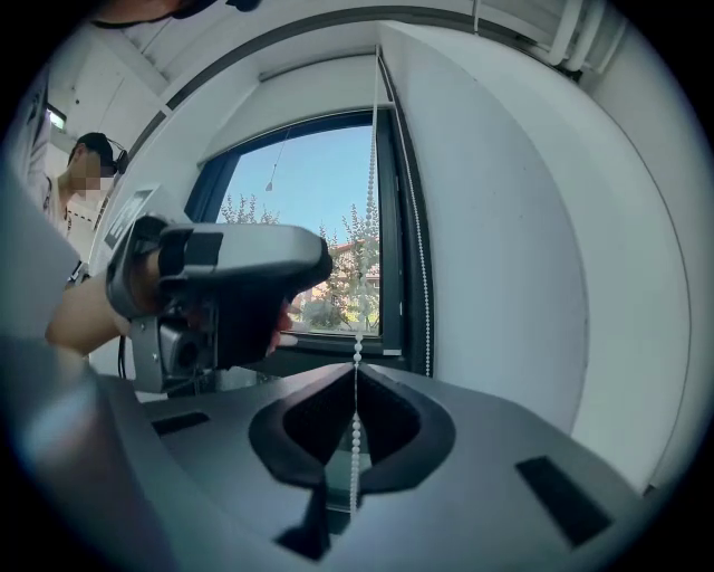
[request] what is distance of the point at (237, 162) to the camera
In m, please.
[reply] It's 0.528m away.
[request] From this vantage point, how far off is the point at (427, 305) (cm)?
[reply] It's about 25.5cm away.
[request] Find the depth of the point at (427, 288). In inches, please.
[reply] Approximately 10.2in.
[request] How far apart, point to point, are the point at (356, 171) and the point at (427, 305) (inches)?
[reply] The distance is about 15.4in.
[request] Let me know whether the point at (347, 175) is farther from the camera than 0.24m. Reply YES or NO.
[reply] YES.
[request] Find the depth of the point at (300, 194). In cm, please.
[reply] Maybe 43.0cm.
